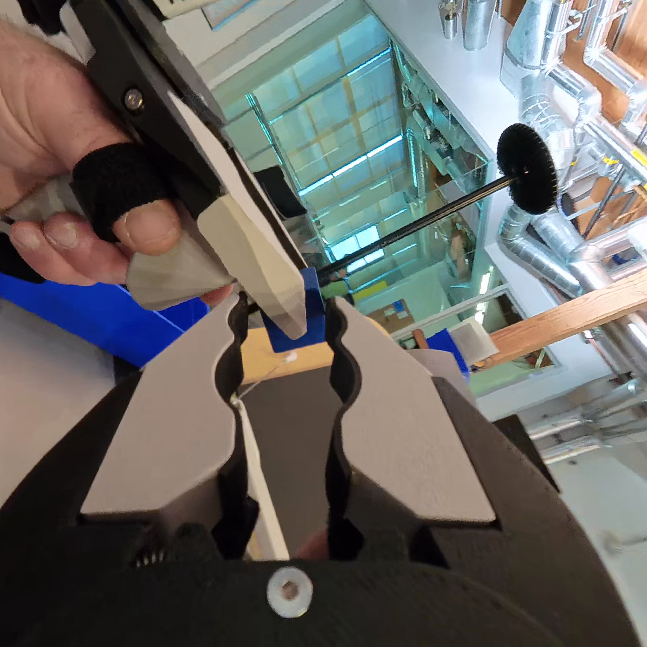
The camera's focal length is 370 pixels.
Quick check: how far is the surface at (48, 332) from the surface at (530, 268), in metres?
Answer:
4.3
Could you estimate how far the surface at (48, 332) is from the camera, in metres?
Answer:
0.4
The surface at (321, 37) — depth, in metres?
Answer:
4.6
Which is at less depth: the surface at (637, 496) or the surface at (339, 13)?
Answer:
surface at (637, 496)
